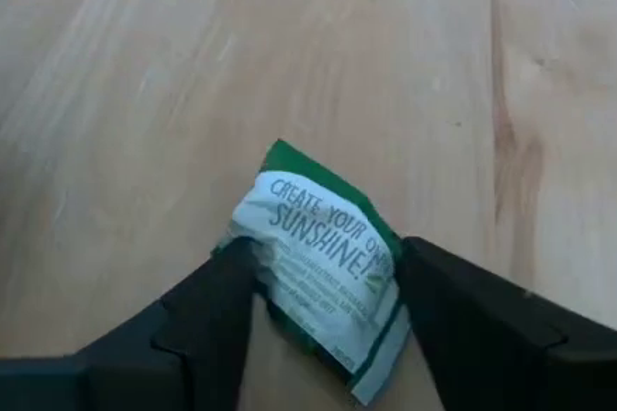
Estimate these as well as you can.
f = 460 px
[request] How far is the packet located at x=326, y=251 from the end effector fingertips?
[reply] 0.7 centimetres
